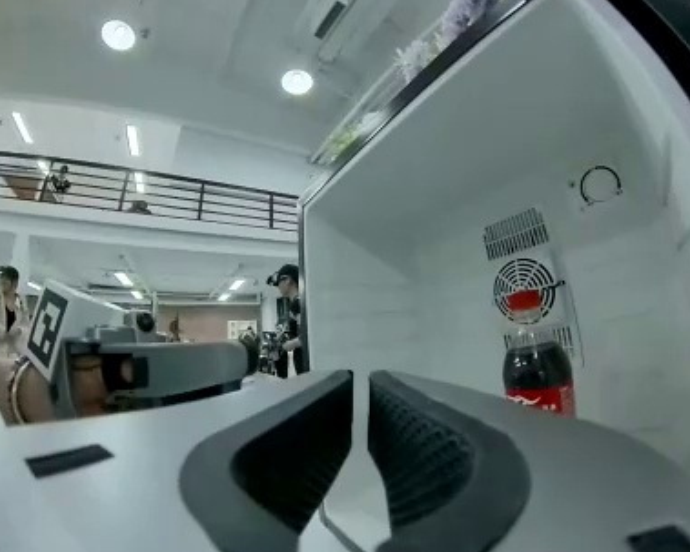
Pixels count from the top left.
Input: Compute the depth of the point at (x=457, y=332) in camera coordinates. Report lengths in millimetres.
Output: 396
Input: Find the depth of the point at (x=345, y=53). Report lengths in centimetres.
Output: 342
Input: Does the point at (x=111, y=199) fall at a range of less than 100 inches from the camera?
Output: no
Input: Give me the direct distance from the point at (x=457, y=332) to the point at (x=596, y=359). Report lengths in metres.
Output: 0.19
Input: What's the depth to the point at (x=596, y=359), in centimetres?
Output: 24
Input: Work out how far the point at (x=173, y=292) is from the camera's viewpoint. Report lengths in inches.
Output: 199
